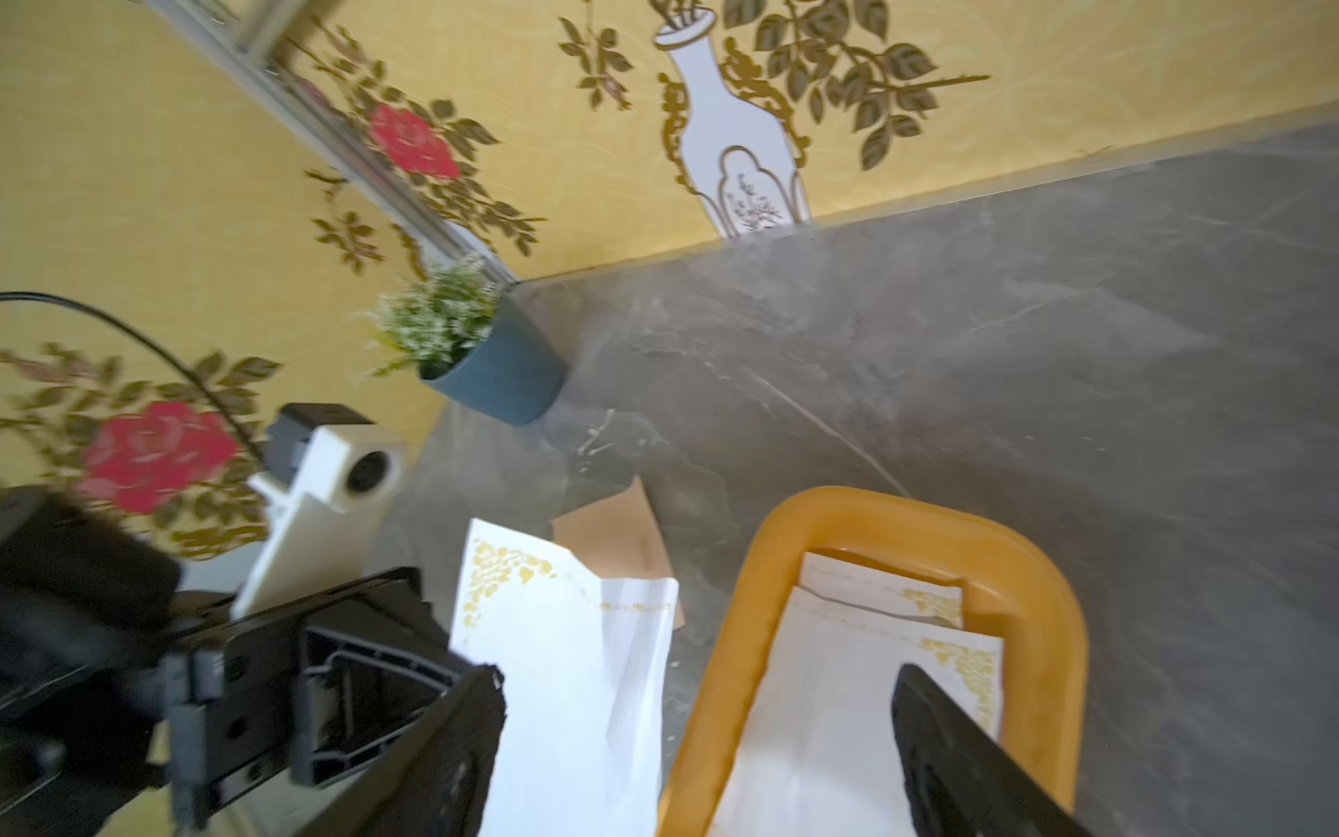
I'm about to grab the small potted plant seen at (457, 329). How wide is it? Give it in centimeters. Approximately 12.7 centimeters
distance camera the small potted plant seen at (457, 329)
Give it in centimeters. Approximately 48.8 centimeters
